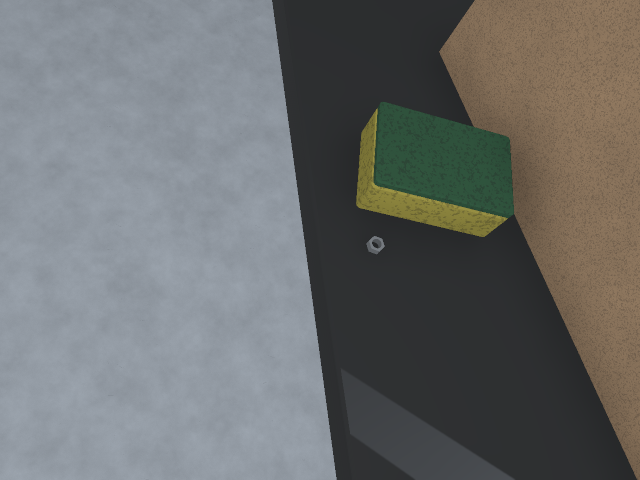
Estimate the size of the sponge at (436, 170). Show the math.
True size ≈ 10.3 cm
Edges: (360, 152), (512, 188)
Size in pixels = sqrt((512 - 360)^2 + (188 - 152)^2) = 156 px
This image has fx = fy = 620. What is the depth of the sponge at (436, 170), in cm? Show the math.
Depth = focal length * true size / size in pixels = 620 * 10.3 / 156 = 40.9 cm
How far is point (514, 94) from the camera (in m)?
0.42
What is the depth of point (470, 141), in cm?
41.1
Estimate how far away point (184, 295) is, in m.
1.20
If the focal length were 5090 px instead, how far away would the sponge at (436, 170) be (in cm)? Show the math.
Depth = focal length * true size / size in pixels = 5090 * 10.3 / 156 = 336.1 cm
